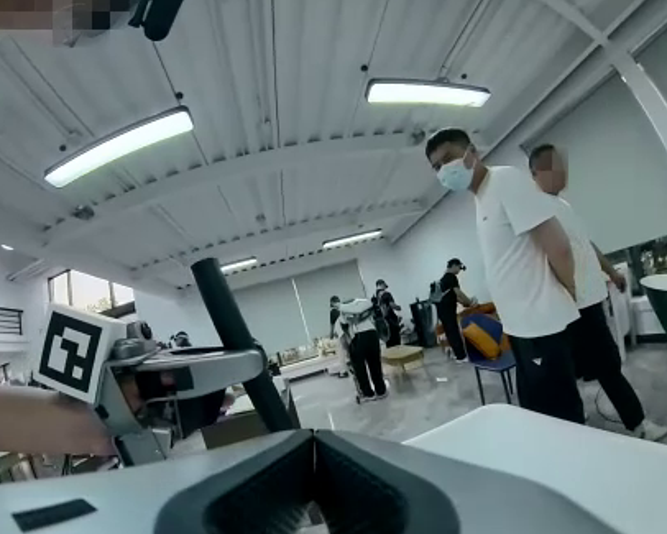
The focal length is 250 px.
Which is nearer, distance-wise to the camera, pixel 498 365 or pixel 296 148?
pixel 498 365

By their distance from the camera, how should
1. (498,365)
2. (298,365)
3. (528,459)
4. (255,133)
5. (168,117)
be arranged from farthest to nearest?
(298,365)
(255,133)
(498,365)
(168,117)
(528,459)

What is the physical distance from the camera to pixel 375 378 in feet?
8.991

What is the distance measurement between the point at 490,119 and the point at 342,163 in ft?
6.263

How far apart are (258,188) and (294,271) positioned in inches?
79.50

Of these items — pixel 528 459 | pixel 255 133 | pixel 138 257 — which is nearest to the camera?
pixel 528 459

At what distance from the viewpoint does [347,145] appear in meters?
2.409

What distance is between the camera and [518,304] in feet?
2.617

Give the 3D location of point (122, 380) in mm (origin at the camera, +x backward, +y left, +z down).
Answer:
(-155, 179, 90)

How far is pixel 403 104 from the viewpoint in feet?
7.183

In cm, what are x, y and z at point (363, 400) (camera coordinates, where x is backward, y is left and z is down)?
(-270.6, -38.1, 158.3)

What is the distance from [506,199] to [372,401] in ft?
8.433

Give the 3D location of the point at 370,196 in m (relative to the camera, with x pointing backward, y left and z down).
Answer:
(-3.860, -0.576, -1.106)

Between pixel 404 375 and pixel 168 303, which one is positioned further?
pixel 168 303

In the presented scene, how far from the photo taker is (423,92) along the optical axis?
1.695 m

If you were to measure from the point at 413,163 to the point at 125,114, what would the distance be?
124.97 inches

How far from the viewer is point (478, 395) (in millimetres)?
1942

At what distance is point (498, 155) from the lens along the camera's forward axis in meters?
2.950

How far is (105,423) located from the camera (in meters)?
0.142

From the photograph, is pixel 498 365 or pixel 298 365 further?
pixel 298 365

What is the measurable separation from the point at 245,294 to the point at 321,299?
139.7 cm

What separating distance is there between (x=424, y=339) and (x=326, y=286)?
2.120 metres

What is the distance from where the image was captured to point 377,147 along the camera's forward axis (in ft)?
8.084
